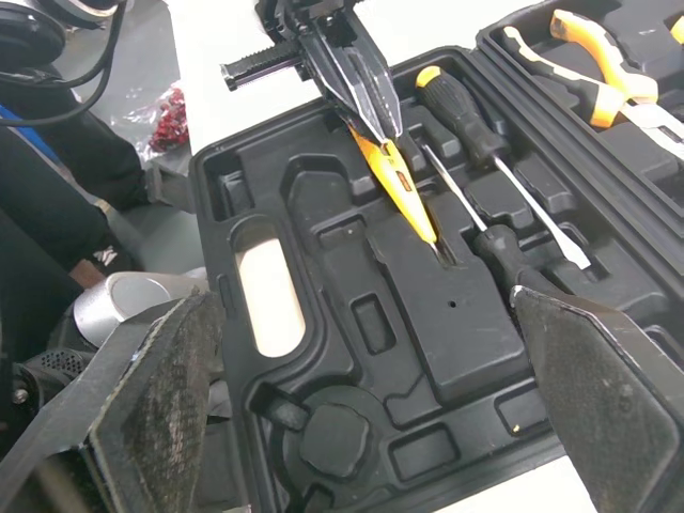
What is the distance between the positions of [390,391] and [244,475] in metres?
0.065

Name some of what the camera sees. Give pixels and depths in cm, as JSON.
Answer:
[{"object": "yellow screwdriver", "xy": [409, 201], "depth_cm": 21.4}]

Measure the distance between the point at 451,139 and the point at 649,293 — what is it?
0.124 metres

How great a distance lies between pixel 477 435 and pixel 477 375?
2.2cm

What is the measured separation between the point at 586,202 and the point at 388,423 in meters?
0.133

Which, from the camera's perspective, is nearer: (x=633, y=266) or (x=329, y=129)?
(x=633, y=266)

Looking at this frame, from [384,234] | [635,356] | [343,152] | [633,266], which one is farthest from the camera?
[343,152]

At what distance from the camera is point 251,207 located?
252mm

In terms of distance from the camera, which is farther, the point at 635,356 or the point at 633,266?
the point at 633,266

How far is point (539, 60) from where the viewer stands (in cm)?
23.7

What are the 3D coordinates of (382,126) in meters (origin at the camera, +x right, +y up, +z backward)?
(0.021, 0.067, -0.211)

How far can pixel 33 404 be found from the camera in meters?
0.204

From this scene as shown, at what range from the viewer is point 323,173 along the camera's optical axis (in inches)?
10.07

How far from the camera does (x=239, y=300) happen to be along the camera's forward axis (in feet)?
0.657

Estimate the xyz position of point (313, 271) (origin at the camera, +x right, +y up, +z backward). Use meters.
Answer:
(-0.013, -0.007, -0.207)

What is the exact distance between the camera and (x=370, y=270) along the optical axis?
21.0 cm

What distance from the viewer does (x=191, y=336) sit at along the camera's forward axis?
3.22 inches

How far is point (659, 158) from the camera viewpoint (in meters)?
0.189
